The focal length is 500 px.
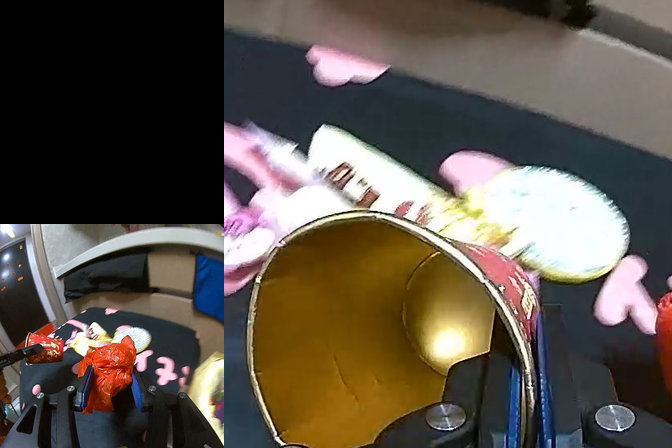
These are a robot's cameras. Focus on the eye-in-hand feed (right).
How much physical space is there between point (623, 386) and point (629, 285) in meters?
0.085

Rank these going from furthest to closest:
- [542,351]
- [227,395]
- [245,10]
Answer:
[245,10]
[227,395]
[542,351]

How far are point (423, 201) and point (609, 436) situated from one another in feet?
0.817

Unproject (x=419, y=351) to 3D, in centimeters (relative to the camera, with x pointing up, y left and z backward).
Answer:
(-4.1, 1.0, -15.8)

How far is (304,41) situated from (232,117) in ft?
0.484

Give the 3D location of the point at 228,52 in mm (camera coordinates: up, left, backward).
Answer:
(163, 224, -445)

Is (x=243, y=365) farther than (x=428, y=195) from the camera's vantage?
No

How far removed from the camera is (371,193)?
31.1 centimetres

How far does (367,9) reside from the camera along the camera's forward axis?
0.451 metres

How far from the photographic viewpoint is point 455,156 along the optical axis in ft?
1.310

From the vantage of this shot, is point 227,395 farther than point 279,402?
Yes

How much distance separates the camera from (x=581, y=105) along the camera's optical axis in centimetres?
47.3

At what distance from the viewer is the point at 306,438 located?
12.2cm

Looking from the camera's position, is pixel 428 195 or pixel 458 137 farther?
pixel 458 137

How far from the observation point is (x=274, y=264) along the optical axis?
11.8 cm

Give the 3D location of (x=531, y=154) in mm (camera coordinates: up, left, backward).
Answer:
(59, -71, -424)

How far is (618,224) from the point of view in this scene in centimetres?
36.0

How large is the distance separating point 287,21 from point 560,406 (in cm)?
49.4

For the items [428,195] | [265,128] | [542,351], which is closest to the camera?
[542,351]

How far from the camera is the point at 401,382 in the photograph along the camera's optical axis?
0.150 metres

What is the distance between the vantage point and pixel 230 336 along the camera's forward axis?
24.7 centimetres

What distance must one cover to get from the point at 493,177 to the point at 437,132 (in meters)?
0.066

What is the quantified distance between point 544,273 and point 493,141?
0.151 meters
